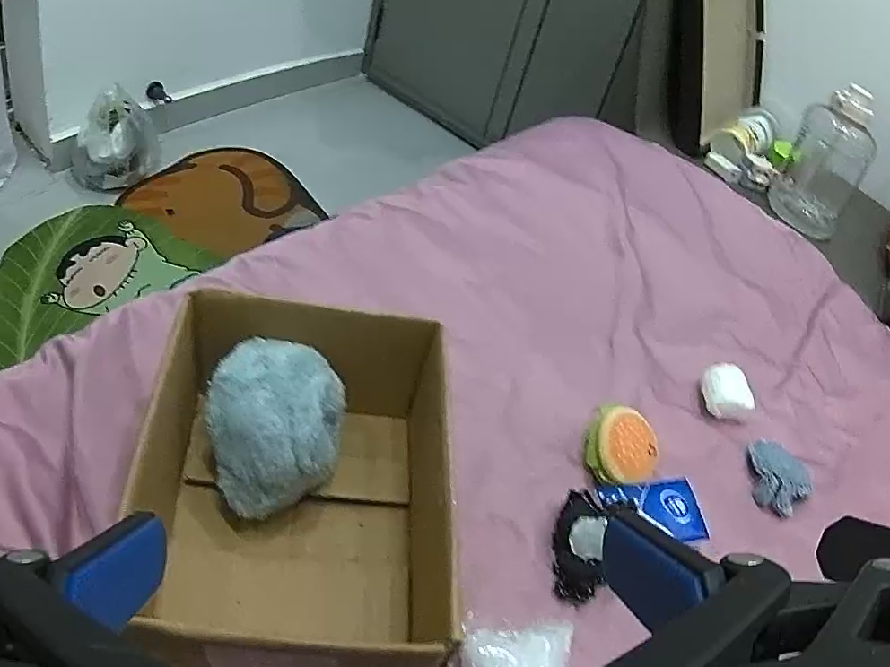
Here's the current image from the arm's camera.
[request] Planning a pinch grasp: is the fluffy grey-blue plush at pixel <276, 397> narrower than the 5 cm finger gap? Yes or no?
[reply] no
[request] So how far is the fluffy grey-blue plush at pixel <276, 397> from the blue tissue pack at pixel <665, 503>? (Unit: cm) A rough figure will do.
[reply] Roughly 26 cm in a straight line.
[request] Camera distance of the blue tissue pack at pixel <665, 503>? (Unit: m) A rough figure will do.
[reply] 0.41 m from the camera.
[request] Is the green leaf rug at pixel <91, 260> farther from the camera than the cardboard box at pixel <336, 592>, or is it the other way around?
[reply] That's the green leaf rug.
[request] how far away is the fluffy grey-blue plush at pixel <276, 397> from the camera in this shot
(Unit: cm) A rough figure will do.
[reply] Somewhere near 34 cm.
